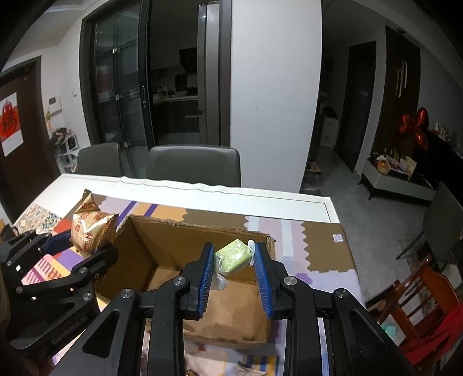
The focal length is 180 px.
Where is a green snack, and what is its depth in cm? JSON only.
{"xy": [235, 255], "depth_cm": 11.8}
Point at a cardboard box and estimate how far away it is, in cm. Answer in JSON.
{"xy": [155, 248], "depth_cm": 30.4}
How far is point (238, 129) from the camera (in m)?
1.214
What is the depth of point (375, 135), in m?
1.616
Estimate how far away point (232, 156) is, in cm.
59.9
